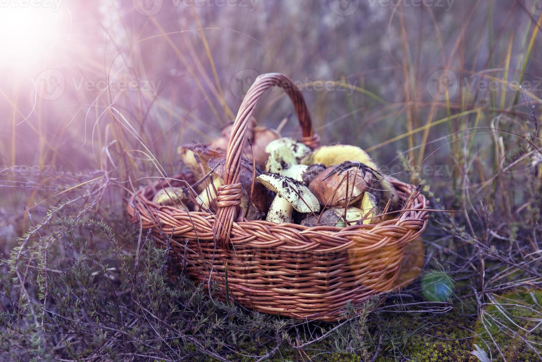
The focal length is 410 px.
> hey which is further back, the wicker basket or the mushroom at (349,155)
mushroom
> Farther one, point (232,187) or point (72,139)?
point (72,139)
> does the woven basket handle exceed 95 cm in distance from the camera
No
> Guess how far point (371,232) is from the lens. Answer in centimetres. Just the number.
46.0
> Say the depth of the brown mushroom cap at (342,183). Answer in centimetres. Just the number.
53.7
> the depth at point (80,30) (centimetres)? Just the number.
88.3
> distance from the woven basket handle at (237,143) to the brown mushroom cap at (342,183) (centimetres)? Just the number.
15.0
